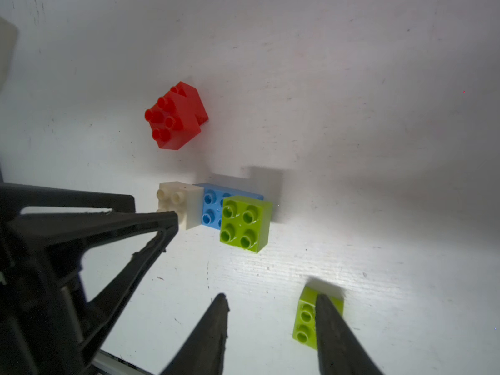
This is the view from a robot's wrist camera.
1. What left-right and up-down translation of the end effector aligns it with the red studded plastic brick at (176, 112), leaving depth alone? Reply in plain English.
7.1 cm to the left and 6.3 cm up to line up with the red studded plastic brick at (176, 112).
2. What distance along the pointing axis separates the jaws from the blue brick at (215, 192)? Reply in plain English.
About 9.0 cm along the axis.
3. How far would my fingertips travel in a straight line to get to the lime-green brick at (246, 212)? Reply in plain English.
It's 6.2 cm.
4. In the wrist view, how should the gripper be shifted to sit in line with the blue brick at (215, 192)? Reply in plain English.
Slide 4.3 cm to the left and 0.7 cm up.
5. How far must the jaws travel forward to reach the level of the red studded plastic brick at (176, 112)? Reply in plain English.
Looks like 10.5 cm.
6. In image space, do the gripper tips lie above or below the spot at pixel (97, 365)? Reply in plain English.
In the image, the gripper tips are above the spot at pixel (97, 365).
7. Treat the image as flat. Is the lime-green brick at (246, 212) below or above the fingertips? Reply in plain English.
The lime-green brick at (246, 212) appears above the fingertips in the image.
